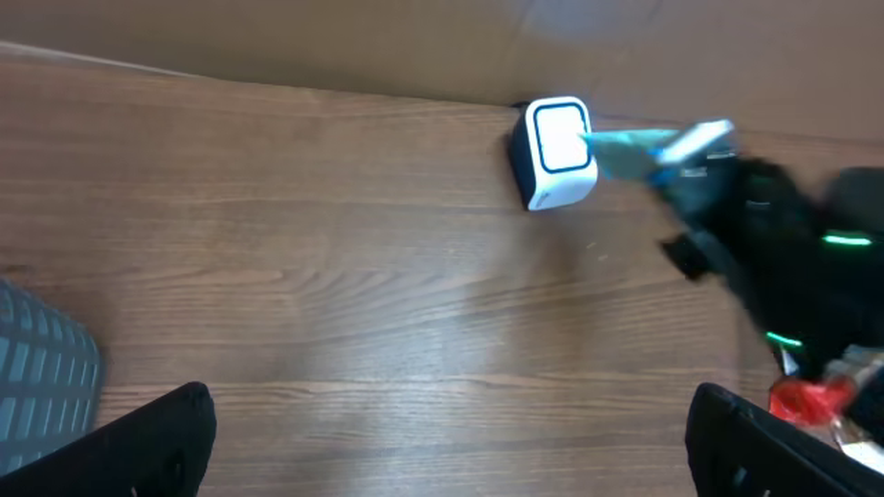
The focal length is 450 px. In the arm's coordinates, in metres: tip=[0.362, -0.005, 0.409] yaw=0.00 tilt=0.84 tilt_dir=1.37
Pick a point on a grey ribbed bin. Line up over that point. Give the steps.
Grey ribbed bin: at (50, 359)
Where the gripper would land: (356, 415)
Gap right in the image ≈ -0.239 m
Gap up in the image ≈ 0.037 m
Image right, in the arm's axes = (cos(yaw), sin(yaw)) = (cos(0.00), sin(0.00)) = (1.000, 0.000)
Image up, in the arm's axes = (-sin(yaw), cos(yaw)) = (0.000, 1.000)
Move = gap right × image right + gap up × image up = -0.239 × (1.000, 0.000) + 0.037 × (0.000, 1.000) = (-0.239, 0.037) m
Goal = tip + move = (0.362, -0.005) + (-0.239, 0.037) = (0.123, 0.032) m
Length of the move = √((-0.239)² + 0.037²) = 0.242 m
Lined up before moving (within 0.02 m)? 0.242 ≥ 0.02, so no
